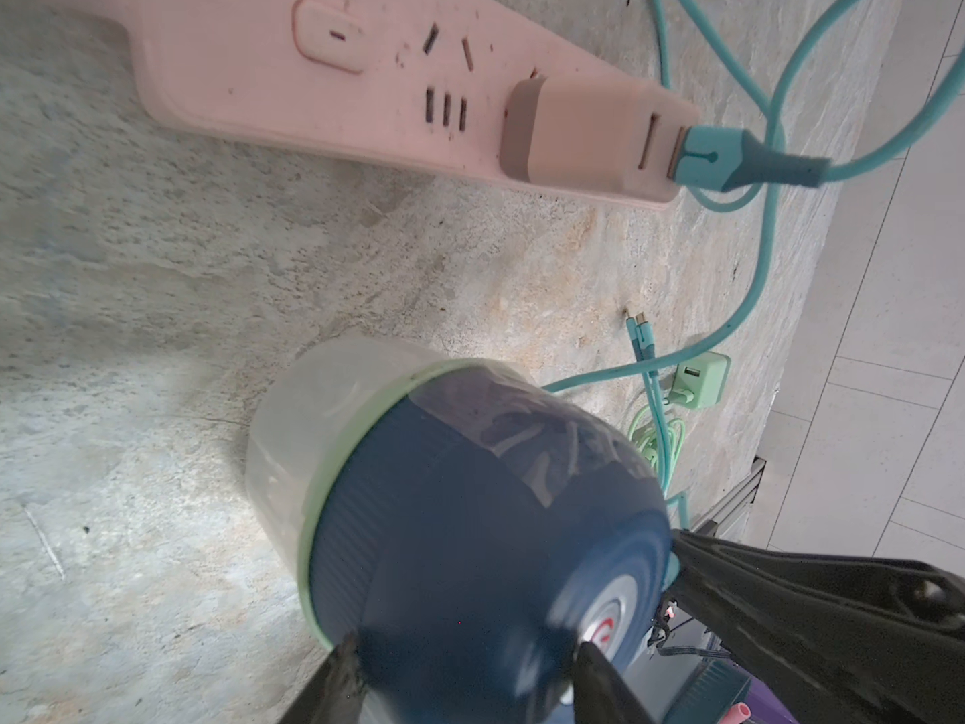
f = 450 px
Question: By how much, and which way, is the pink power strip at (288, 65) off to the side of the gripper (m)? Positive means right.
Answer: -0.039

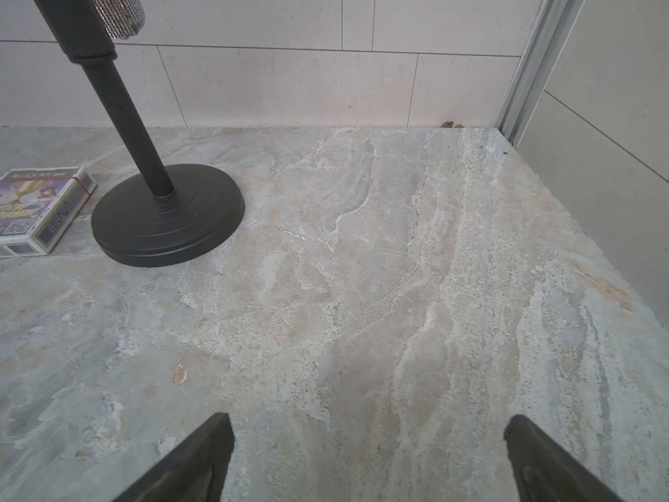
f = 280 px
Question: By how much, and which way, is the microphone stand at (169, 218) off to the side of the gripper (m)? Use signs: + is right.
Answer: -0.170

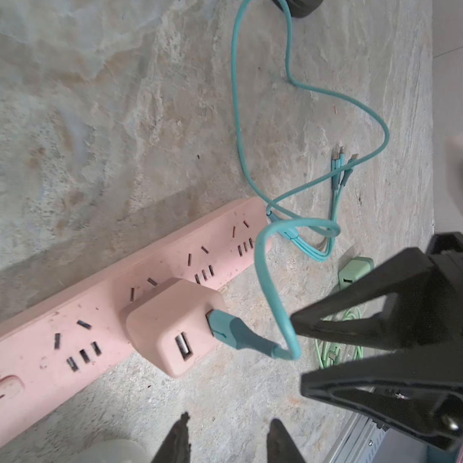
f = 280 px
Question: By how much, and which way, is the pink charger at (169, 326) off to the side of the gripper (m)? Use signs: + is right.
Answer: -0.027

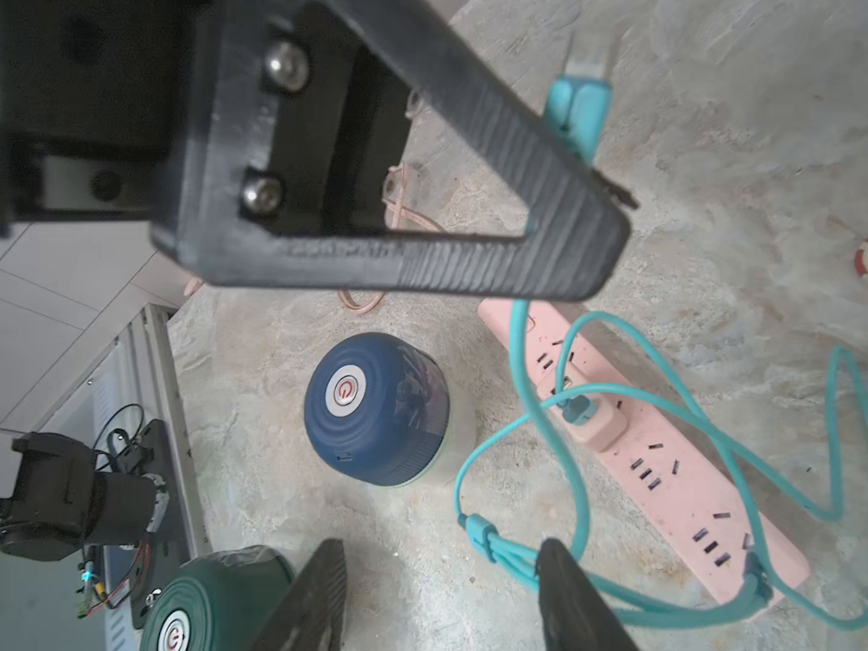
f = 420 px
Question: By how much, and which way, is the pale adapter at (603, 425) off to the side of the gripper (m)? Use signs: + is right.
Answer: 0.085

